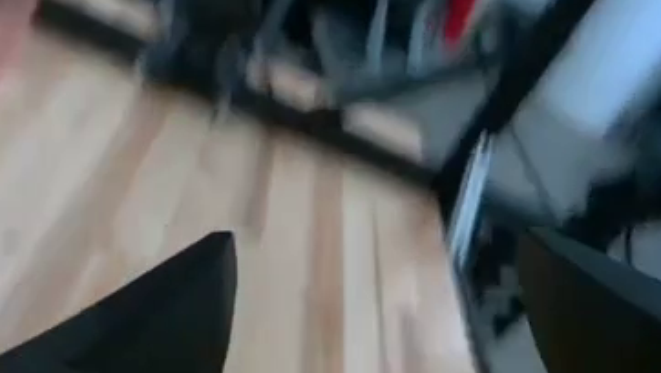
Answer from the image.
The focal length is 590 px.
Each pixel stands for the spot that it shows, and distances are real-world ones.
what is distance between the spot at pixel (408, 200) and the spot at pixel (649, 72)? 179.2 inches
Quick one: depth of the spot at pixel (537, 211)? 35.4 inches
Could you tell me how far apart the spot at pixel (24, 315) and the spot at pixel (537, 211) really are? 28.4 inches
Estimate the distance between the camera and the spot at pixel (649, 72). 179.5 inches
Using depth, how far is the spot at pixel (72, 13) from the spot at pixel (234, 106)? 8.9 inches
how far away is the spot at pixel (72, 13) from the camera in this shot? 27.7 inches
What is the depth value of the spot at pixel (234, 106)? 29.2 inches
